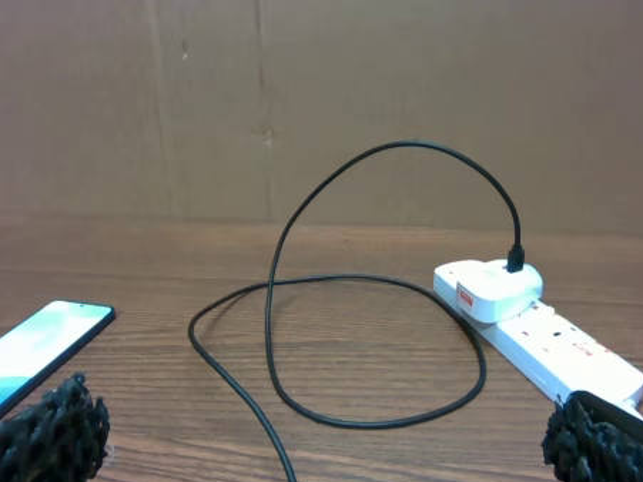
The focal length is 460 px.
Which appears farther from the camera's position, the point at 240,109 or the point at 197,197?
the point at 197,197

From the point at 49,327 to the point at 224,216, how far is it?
288 mm

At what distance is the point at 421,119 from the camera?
0.573m

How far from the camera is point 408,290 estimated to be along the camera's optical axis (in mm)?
483

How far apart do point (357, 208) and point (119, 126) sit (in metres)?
0.345

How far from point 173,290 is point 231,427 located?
0.212m

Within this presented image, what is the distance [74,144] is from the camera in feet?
2.173

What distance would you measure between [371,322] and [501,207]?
0.282 m

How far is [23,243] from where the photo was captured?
62.6 centimetres

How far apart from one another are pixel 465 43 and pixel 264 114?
0.853 ft

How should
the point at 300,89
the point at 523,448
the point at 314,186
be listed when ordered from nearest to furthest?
the point at 523,448 → the point at 300,89 → the point at 314,186

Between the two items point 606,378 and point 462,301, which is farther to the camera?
point 462,301

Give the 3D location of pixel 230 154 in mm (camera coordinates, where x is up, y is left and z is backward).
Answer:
(117, 123, -632)

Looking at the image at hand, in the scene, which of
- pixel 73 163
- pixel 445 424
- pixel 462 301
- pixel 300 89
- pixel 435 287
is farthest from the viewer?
pixel 73 163

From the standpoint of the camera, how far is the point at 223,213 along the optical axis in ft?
2.194

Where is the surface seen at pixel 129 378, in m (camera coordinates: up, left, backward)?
(-0.111, 0.155, -0.377)

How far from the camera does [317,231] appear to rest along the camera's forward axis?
0.628 meters

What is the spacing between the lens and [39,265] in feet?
1.849

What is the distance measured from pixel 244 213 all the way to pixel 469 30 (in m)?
0.372

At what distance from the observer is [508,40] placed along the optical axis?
0.521m

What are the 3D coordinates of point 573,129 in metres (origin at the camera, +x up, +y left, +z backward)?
(0.136, -0.306, -0.547)

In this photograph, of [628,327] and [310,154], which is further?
[310,154]

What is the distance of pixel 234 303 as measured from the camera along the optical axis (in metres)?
0.472
